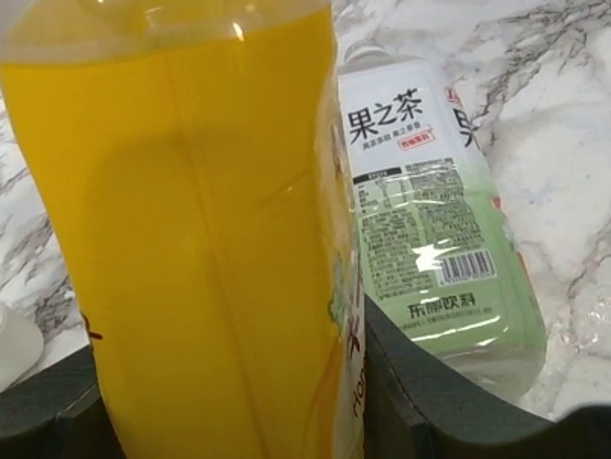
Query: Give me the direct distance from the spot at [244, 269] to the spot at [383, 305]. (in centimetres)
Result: 17.6 centimetres
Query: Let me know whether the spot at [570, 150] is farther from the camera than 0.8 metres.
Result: no
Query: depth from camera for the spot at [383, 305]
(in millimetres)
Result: That's 245 millimetres.
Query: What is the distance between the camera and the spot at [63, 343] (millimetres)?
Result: Somewhere near 357 millimetres.
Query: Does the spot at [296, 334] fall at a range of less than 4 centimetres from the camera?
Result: no
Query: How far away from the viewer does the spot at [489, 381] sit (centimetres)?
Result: Maybe 25.0 centimetres.
